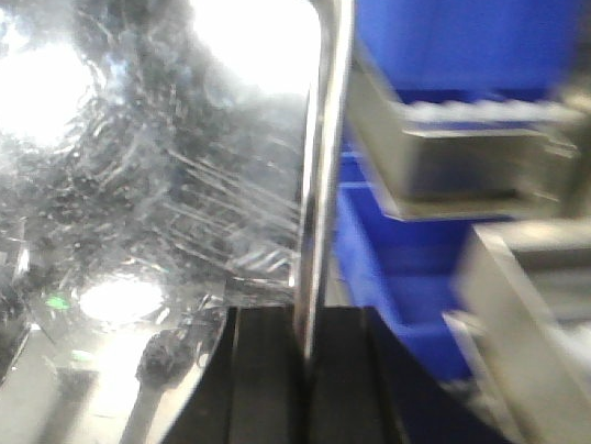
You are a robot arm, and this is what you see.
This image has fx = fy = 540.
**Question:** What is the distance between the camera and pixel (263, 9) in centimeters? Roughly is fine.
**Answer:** Approximately 16 cm.

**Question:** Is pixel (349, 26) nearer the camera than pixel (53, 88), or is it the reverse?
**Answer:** Pixel (349, 26).

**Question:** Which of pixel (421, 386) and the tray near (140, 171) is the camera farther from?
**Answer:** The tray near (140, 171).

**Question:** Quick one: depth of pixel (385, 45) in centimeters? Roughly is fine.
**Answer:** Approximately 61 cm.

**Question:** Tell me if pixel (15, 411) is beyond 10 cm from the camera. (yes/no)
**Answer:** Yes.

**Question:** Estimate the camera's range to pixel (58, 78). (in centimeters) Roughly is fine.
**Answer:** Approximately 18 cm.

